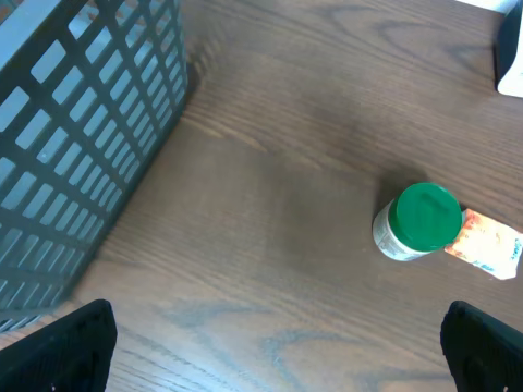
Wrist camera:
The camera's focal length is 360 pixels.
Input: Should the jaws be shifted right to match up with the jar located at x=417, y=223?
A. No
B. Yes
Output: B
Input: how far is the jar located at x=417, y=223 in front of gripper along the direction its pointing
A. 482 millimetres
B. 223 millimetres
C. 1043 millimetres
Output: B
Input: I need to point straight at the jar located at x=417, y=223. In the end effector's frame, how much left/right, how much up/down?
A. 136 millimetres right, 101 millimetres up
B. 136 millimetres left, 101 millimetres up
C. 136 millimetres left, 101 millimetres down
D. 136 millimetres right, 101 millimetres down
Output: D
